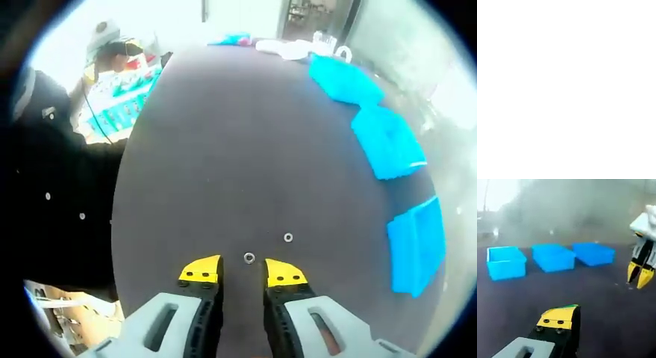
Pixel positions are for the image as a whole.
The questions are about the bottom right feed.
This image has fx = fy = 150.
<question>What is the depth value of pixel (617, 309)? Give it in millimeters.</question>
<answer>287 millimeters</answer>
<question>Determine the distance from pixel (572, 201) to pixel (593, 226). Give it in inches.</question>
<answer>9 inches</answer>
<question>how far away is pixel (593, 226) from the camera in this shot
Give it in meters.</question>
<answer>0.90 meters</answer>
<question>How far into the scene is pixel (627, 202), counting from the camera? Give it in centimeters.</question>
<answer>96 centimeters</answer>
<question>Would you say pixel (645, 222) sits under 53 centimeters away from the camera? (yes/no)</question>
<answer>Yes</answer>
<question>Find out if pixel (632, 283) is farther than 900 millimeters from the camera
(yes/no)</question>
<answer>No</answer>
